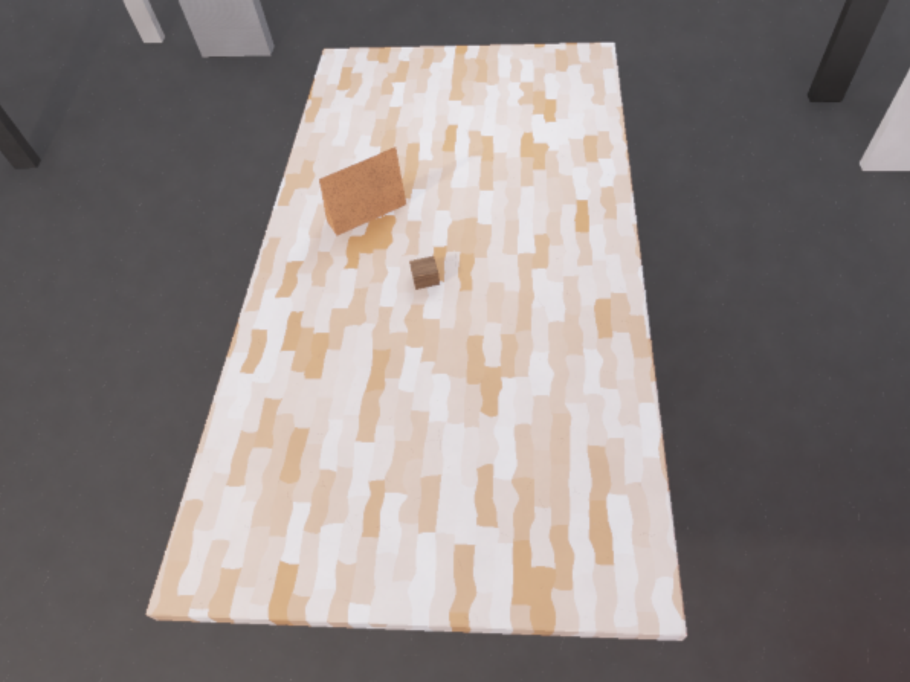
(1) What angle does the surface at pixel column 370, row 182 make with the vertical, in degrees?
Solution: 0
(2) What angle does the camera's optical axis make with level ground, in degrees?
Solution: 54
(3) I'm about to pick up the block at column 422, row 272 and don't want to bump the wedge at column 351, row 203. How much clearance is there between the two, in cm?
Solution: 14.8
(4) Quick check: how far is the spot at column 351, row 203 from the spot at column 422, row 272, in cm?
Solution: 18.6
